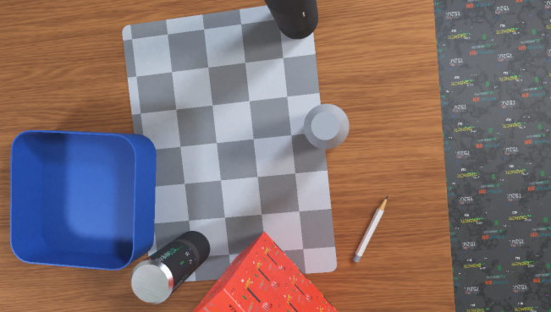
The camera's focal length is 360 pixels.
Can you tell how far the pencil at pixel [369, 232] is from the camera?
51.6 centimeters
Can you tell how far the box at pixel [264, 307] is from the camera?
38.3 centimeters
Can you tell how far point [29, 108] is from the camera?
60.0 centimeters
